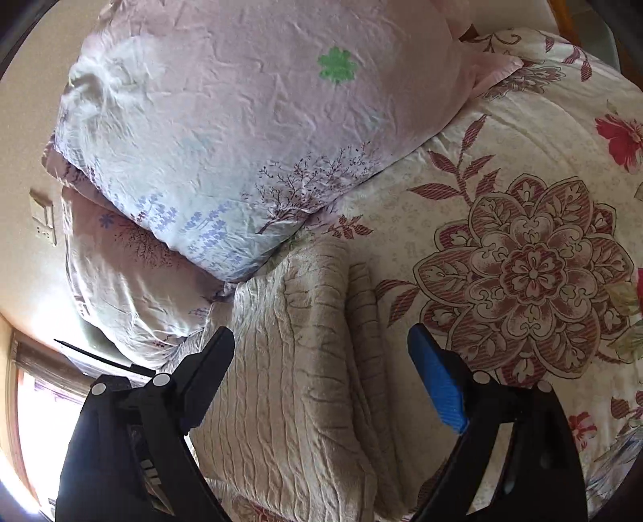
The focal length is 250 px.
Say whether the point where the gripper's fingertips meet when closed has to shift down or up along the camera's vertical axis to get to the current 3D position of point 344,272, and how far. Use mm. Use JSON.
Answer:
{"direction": "up", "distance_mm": 28}

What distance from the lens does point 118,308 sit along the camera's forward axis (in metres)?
0.310

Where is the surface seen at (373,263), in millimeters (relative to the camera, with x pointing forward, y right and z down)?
(181, 39, 2)

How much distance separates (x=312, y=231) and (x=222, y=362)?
6.99 inches

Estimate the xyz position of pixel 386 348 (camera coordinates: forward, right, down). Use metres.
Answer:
(0.148, 0.041, 0.056)

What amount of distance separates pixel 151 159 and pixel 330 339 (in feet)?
0.635

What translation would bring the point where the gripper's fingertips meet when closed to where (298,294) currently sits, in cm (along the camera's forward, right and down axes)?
(4.6, -1.8, -1.3)

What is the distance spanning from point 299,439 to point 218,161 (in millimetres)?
189

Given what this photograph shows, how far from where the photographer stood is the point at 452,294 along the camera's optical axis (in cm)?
13.3

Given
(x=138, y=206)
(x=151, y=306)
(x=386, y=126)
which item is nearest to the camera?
(x=386, y=126)

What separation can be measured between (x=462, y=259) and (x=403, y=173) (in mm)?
93

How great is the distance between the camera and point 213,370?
87mm

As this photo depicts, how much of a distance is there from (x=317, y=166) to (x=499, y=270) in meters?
0.145

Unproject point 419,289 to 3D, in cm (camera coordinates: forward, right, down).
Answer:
(14.8, 6.2, 1.9)

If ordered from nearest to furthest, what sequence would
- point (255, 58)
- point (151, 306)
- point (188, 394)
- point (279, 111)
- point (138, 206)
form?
point (188, 394) < point (255, 58) < point (279, 111) < point (138, 206) < point (151, 306)

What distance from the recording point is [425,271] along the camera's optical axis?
0.491 feet

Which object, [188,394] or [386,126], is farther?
[386,126]

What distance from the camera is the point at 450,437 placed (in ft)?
0.311

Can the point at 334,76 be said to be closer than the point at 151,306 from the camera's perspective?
Yes

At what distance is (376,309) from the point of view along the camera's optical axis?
0.545ft

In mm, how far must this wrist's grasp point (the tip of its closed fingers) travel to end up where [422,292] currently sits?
67

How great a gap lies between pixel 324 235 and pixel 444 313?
0.140m

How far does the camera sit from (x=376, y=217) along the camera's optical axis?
0.194 m

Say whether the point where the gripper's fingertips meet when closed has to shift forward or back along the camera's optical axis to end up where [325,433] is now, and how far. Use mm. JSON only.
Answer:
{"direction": "back", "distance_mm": 29}

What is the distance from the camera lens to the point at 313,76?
11.6 centimetres

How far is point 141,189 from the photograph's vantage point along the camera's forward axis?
18.4 centimetres

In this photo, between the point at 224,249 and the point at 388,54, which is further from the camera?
the point at 224,249
